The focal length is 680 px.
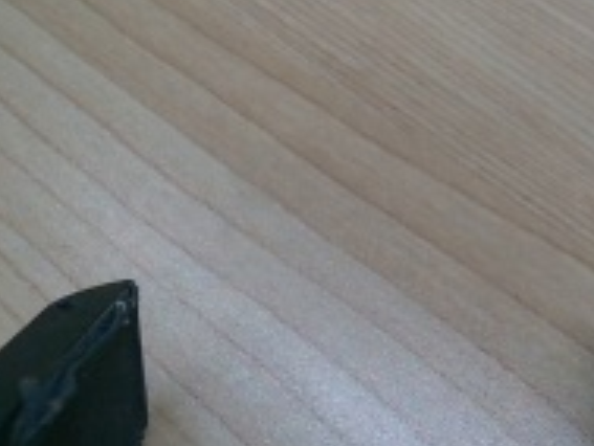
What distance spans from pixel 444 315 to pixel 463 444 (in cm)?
2.1

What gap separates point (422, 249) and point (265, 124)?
0.040 metres

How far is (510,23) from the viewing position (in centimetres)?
14.6

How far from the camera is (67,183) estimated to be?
12.9 centimetres

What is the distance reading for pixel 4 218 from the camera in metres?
0.126

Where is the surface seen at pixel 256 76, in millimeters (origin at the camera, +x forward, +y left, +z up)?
(141, 8, 29)

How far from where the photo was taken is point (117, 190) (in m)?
0.128

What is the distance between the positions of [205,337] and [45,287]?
0.030m

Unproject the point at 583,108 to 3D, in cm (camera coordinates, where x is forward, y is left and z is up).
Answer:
(13.2, -5.6, 2.2)

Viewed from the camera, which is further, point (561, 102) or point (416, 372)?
point (561, 102)

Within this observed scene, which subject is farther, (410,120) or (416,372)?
(410,120)

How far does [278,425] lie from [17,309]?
1.91 inches

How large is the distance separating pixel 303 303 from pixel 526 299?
0.121 feet

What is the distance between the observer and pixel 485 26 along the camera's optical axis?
0.146 meters

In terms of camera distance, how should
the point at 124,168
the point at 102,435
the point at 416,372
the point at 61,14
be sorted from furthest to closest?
the point at 61,14
the point at 124,168
the point at 416,372
the point at 102,435

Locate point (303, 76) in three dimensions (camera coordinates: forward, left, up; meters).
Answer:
(0.140, -0.002, 0.029)

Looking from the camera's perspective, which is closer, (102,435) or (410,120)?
(102,435)

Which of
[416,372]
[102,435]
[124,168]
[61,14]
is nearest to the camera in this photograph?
[102,435]

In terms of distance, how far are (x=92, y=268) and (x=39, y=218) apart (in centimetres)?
1.5

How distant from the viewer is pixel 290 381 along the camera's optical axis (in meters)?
0.105

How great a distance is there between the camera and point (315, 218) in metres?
0.121

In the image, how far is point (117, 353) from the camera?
0.252 feet

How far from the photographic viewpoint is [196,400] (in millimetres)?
104
